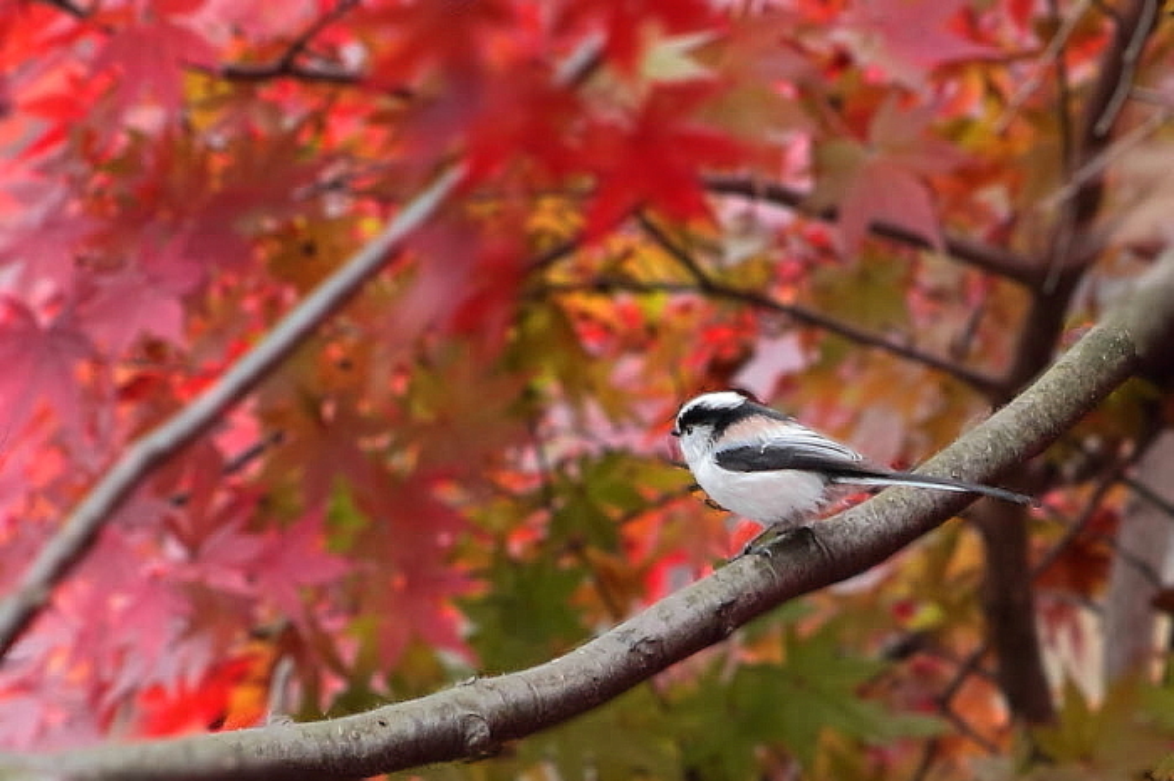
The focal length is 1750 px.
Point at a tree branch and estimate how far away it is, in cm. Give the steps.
Pixel: (888, 230)
Edges: (706, 176), (1042, 274)
Size in pixels = √((1042 - 706)² + (274 - 176)²) = 350 px
True size ≈ 19.9 cm
Distance from the camera = focal length × true size / size in pixels = 1750 × 19.9 / 350 = 99.5 cm
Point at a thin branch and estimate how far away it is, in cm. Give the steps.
Pixel: (794, 314)
Edges: (539, 287), (1002, 384)
Size in pixels = √((1002 - 539)² + (384 - 287)²) = 473 px
True size ≈ 27.1 cm
Distance from the camera = focal length × true size / size in pixels = 1750 × 27.1 / 473 = 100.3 cm
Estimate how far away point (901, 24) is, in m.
0.930
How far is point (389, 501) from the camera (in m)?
1.033
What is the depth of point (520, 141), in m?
0.879
